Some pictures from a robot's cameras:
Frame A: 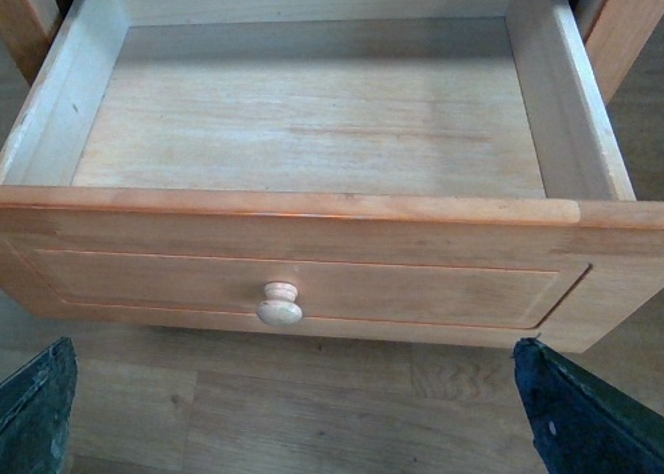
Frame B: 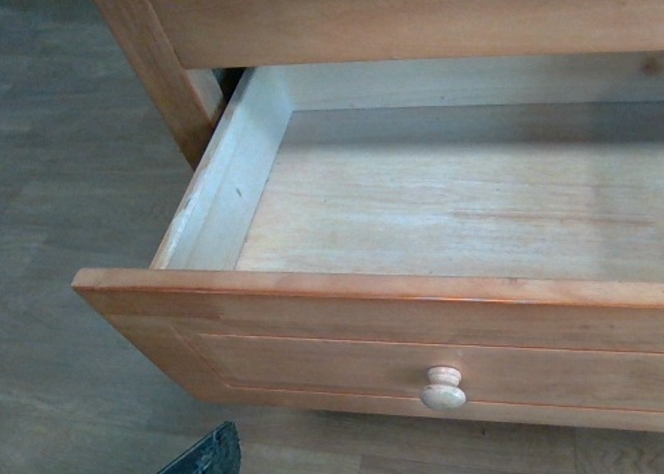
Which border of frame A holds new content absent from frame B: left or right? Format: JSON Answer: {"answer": "right"}
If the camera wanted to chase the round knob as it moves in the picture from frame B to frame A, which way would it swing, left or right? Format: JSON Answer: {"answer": "left"}
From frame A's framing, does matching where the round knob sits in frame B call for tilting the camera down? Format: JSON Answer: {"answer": "no"}
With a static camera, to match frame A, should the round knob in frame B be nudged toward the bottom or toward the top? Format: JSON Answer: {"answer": "toward the top"}
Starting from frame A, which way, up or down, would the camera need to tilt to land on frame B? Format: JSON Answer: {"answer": "up"}
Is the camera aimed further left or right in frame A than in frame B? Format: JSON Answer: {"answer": "right"}
